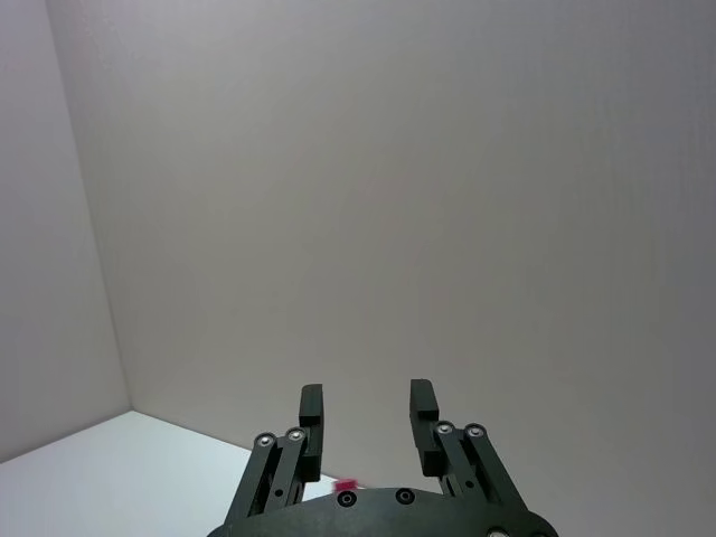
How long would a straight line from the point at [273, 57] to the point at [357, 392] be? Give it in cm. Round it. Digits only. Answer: 36
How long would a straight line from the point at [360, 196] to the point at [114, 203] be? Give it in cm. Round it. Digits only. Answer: 47
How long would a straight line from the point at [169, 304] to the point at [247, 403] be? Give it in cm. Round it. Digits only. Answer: 19
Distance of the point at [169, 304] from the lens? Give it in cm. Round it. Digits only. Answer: 65
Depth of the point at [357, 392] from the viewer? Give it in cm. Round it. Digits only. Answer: 47
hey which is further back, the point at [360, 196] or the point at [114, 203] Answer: point at [114, 203]
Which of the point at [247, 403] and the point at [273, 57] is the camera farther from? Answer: point at [247, 403]
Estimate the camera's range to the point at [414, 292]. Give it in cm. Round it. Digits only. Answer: 41
